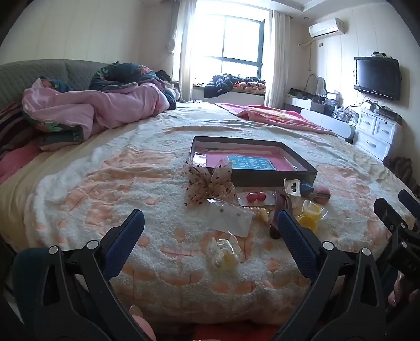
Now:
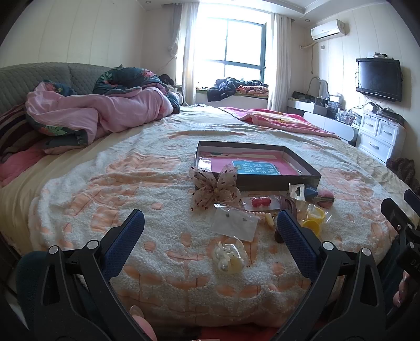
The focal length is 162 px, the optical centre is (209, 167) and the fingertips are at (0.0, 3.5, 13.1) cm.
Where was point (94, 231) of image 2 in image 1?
[88, 227]
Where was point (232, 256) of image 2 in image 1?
[226, 252]
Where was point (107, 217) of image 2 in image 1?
[101, 212]
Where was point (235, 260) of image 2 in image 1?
[229, 256]
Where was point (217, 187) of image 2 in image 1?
[211, 182]
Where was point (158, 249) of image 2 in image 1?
[152, 245]
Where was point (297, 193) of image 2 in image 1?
[292, 188]
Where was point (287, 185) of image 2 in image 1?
[282, 181]
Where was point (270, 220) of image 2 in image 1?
[265, 215]
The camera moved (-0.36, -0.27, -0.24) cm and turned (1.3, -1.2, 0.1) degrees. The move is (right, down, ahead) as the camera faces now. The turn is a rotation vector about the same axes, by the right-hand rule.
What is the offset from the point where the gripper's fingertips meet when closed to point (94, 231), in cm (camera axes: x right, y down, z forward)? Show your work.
Match in image 1: (88, 227)
Lens distortion: too large to triangulate
Depth by eye: about 19.4 cm
Right of the camera: about -18.3 cm
Down from the camera: about 10.2 cm
Offset = (right, down, depth) - fingertips = (-18.3, 10.2, 19.4) - (0.0, 3.5, 13.1) = (-18.3, 6.7, 6.3) cm
Between the fingers? no
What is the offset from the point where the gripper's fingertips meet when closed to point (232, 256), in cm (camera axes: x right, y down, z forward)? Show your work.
Match in image 1: (226, 252)
Lens distortion: too large to triangulate
Depth by eye: about 16.7 cm
Right of the camera: about 2.7 cm
Down from the camera: about 10.5 cm
Offset = (right, down, depth) - fingertips = (2.7, 10.5, 16.7) - (0.0, 3.5, 13.1) = (2.7, 7.0, 3.6) cm
Between the fingers? no
